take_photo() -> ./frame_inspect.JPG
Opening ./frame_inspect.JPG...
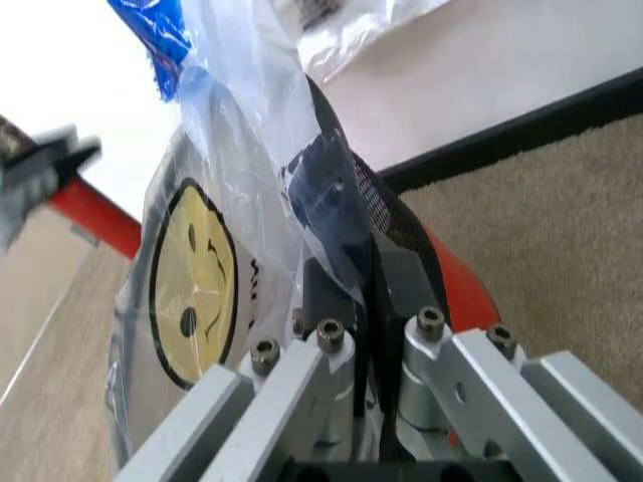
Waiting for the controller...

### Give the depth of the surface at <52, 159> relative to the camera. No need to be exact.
About 263mm.

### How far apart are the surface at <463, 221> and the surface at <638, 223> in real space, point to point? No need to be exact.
About 187mm.

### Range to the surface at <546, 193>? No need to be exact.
About 424mm.

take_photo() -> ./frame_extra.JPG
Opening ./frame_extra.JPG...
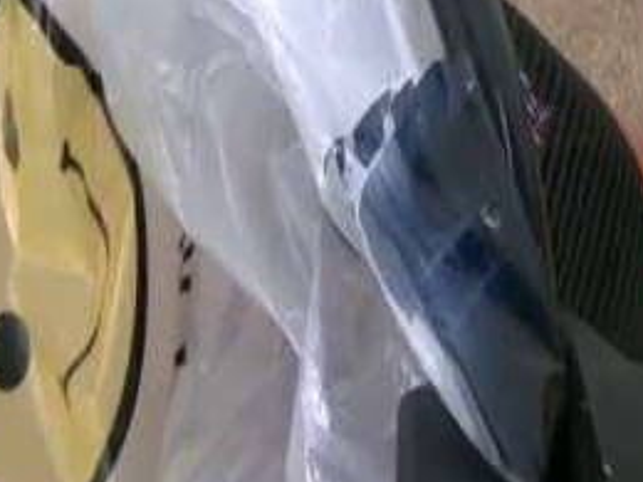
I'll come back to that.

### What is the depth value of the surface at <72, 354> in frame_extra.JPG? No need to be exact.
About 226mm.

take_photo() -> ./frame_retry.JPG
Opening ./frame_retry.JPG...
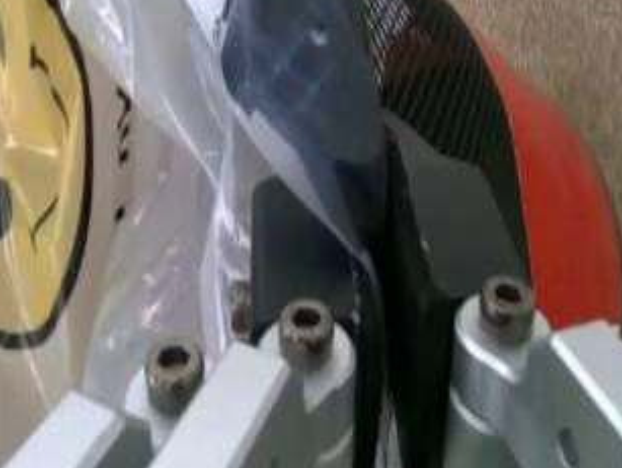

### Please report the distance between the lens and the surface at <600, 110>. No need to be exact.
About 423mm.

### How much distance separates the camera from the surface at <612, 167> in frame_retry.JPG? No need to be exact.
About 410mm.

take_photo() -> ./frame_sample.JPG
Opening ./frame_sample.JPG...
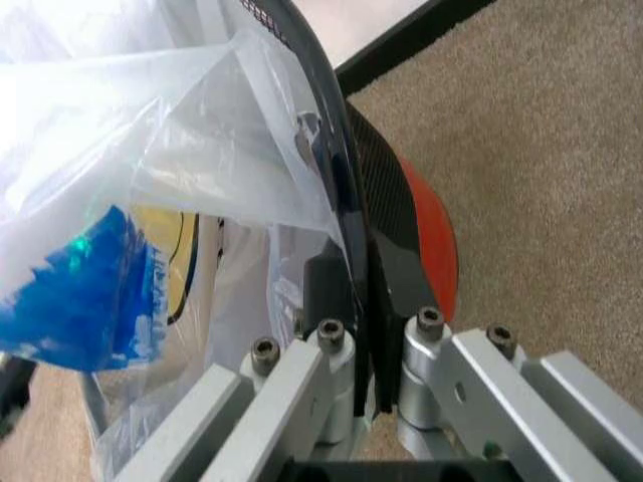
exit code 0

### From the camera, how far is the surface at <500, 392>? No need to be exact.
About 66mm.

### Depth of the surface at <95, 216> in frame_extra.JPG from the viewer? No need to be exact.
About 223mm.

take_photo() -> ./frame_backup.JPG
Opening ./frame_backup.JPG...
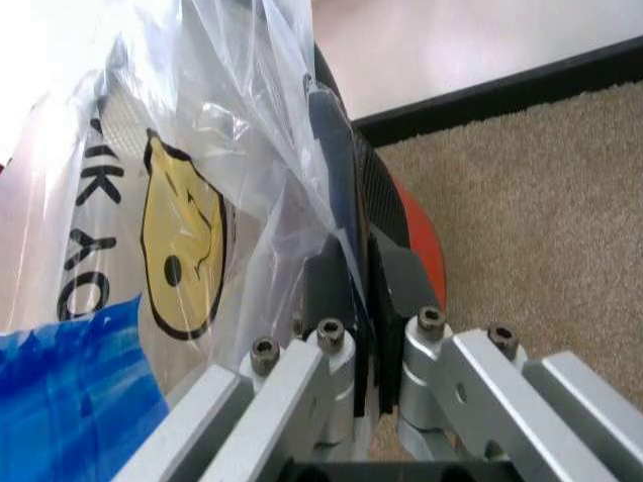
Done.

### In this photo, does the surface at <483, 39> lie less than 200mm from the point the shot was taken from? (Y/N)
N.

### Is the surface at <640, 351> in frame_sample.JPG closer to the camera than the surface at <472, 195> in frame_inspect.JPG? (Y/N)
Y.

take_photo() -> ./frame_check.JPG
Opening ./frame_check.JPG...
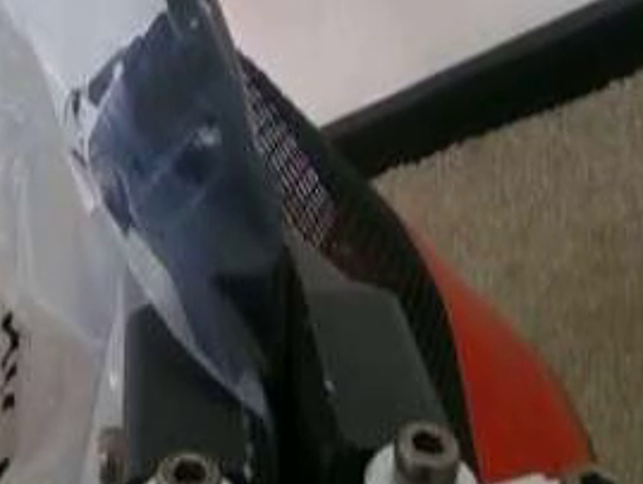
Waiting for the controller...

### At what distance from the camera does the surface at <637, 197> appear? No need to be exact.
About 493mm.

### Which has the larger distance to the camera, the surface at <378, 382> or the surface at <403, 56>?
The surface at <403, 56>.

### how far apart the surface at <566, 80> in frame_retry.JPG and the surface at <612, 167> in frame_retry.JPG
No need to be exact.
About 57mm.

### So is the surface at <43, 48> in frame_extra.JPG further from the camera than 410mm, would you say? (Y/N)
N.

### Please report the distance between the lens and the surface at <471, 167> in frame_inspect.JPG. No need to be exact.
About 498mm.

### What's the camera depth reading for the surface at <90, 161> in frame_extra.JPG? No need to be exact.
About 221mm.

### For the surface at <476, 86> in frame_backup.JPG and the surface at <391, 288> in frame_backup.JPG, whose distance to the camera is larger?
The surface at <476, 86> in frame_backup.JPG.

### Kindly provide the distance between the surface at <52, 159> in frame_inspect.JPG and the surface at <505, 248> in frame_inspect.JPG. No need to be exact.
About 498mm.

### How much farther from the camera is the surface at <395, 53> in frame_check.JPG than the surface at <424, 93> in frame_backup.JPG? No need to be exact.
72mm.

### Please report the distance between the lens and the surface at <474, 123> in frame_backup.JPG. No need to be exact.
About 473mm.

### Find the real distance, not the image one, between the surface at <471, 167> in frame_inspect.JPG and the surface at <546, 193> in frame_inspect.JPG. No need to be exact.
About 106mm.

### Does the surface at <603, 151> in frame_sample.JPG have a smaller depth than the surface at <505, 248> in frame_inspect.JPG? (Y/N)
Y.

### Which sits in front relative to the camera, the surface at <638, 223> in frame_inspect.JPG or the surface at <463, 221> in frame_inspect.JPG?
The surface at <638, 223> in frame_inspect.JPG.

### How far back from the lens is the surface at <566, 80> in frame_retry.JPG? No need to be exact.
About 440mm.

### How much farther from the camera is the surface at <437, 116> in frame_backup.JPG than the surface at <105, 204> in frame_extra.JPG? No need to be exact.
253mm.

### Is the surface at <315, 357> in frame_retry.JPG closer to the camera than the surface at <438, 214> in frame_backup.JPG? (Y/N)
Y.

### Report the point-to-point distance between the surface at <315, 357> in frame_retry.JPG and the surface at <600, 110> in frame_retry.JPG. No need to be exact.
About 387mm.

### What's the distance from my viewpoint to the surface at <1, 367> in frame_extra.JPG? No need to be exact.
About 225mm.

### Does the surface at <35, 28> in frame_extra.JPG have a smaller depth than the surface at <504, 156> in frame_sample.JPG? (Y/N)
Y.

